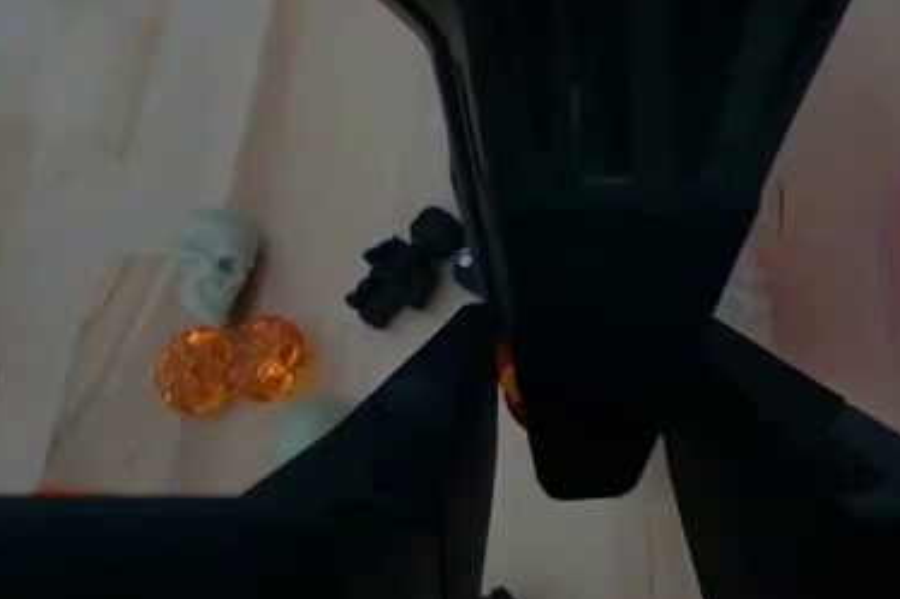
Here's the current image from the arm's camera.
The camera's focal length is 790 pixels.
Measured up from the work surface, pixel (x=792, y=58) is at 12.6 centimeters.
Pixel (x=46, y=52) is 0.0 centimeters above the work surface.
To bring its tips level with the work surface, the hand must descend 7.8 centimeters.
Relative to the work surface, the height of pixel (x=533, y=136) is 12.8 centimeters.
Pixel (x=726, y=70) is 12.7 centimeters above the work surface.
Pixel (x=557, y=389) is 10.3 centimeters above the work surface.
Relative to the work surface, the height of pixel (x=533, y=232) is 12.2 centimeters.
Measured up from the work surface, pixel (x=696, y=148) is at 12.4 centimeters.
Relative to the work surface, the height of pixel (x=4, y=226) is 0.0 centimeters.
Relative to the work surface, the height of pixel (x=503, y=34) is 13.4 centimeters.
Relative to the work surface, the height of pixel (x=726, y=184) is 12.1 centimeters.
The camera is 18.3 centimeters above the work surface.
